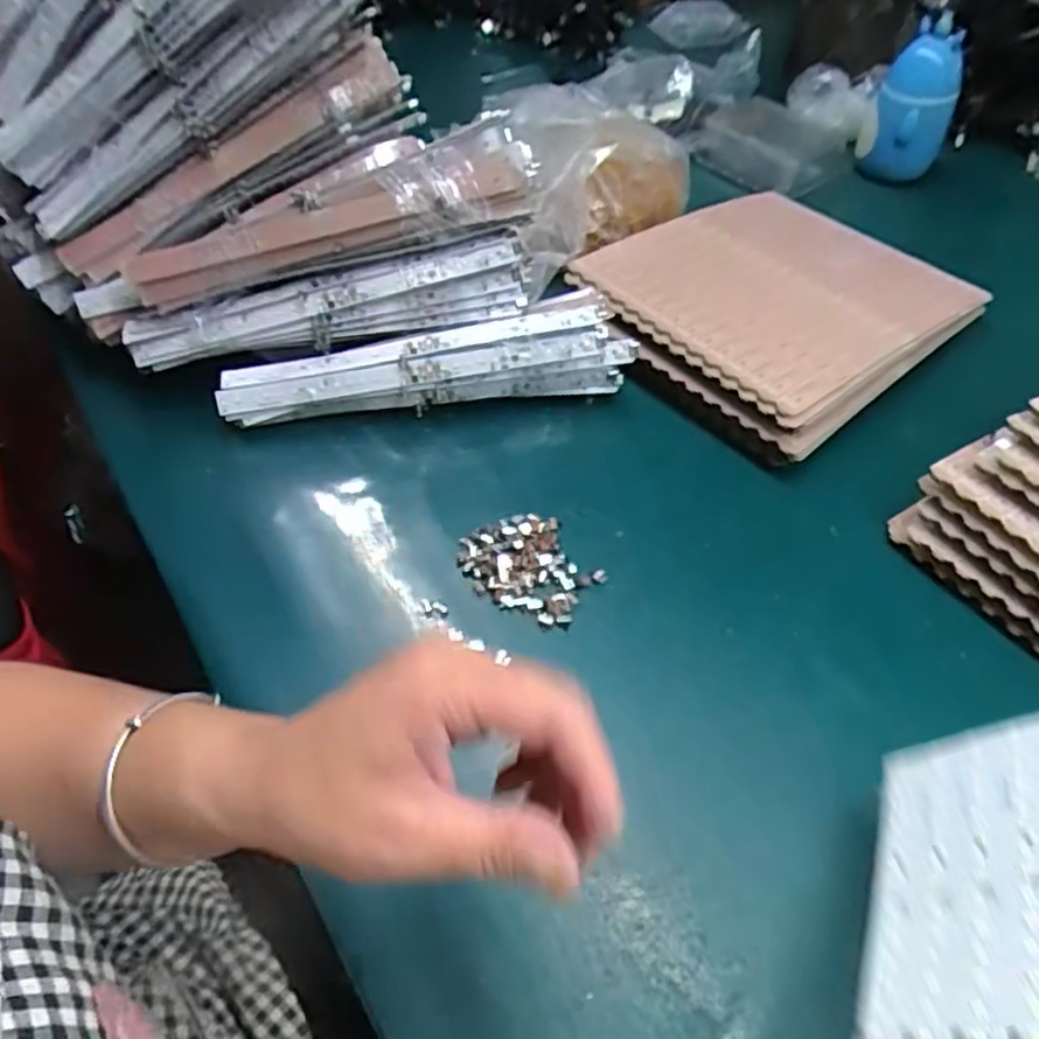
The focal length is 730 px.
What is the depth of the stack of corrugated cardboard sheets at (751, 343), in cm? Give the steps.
Endpoints: (565, 274), (990, 300)
Physical size ≈ 36.9 cm
Size in the image = √((990 − 565)² + (300 − 274)²) = 426 px
Depth = focal length × physical size ÷ size in the image = 730 × 36.9 ÷ 426 = 63.2 cm
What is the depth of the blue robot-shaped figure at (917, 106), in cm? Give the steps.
Endpoints: (947, 10), (892, 182)
Physical size ≈ 19.6 cm
Size in the image = √((947 − 892)² + (182 − 10)²) = 181 px
Depth = focal length × physical size ÷ size in the image = 730 × 19.6 ÷ 181 = 79.0 cm
